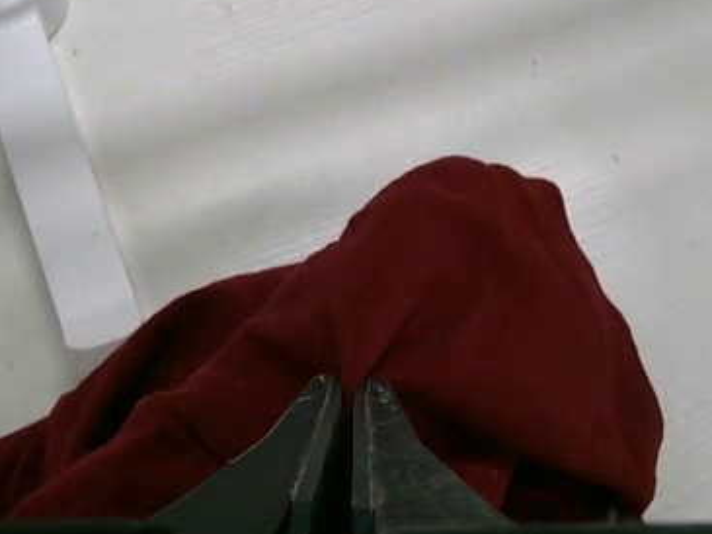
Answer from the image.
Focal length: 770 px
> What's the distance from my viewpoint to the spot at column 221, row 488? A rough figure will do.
Roughly 9 centimetres.
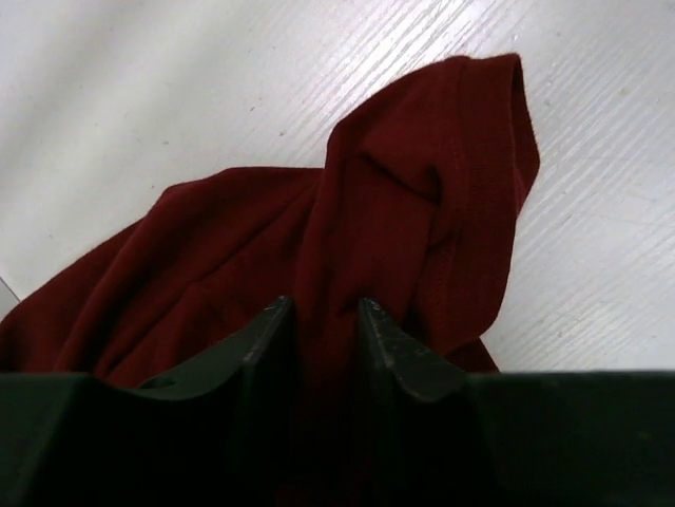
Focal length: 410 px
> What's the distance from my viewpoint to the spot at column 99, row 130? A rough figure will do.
Roughly 20 centimetres.
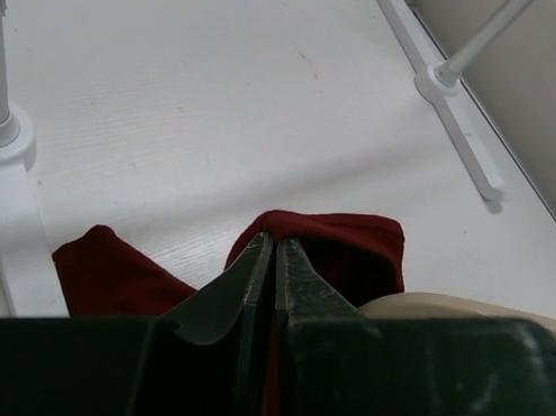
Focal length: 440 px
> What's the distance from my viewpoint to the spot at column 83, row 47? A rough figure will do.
Roughly 40 centimetres.
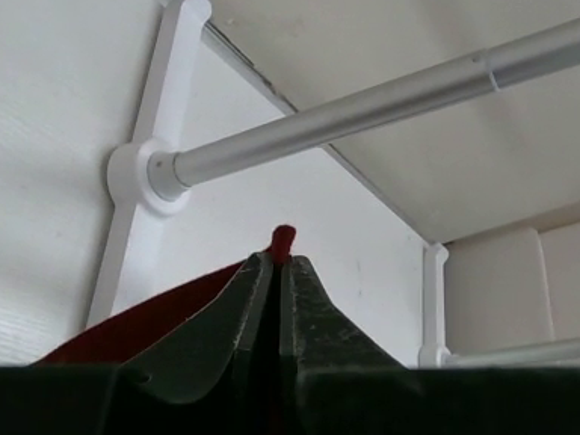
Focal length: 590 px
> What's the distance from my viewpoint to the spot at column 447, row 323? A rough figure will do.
Roughly 95 centimetres.
